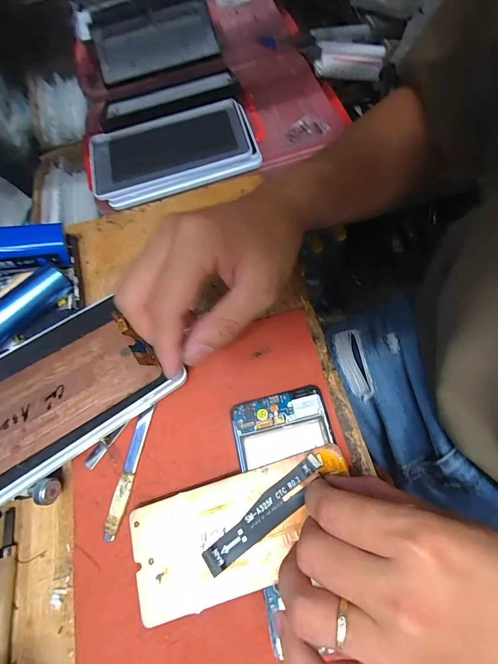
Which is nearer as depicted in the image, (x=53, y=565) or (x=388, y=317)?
(x=53, y=565)

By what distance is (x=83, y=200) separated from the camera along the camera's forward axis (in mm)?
512

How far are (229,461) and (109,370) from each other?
11.7cm

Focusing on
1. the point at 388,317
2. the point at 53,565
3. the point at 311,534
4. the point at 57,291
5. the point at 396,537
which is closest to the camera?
the point at 396,537

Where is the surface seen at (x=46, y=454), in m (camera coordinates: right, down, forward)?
(-0.138, 0.084, 0.252)

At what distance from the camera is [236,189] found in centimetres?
37.0

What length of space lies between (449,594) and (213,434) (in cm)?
17.2

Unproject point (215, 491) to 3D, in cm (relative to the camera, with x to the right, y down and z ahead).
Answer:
(-2.2, 11.0, 24.4)

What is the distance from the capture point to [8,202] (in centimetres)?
49.5

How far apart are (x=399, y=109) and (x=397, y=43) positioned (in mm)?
259

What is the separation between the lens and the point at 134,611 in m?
0.231

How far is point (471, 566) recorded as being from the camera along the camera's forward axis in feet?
0.482

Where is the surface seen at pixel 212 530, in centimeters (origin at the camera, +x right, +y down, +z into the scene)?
(-2.3, 13.2, 23.5)

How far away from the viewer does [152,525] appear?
0.242m

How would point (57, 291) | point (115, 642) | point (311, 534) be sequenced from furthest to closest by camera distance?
point (57, 291) → point (115, 642) → point (311, 534)

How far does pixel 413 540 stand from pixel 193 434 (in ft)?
0.555

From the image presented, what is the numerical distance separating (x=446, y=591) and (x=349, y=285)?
2.597 feet

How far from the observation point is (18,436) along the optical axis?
0.263m

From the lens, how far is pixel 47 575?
253 millimetres

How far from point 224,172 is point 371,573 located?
390mm

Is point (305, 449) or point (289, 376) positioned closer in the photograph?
point (305, 449)

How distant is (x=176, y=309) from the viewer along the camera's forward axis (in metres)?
0.194

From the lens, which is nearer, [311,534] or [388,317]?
[311,534]
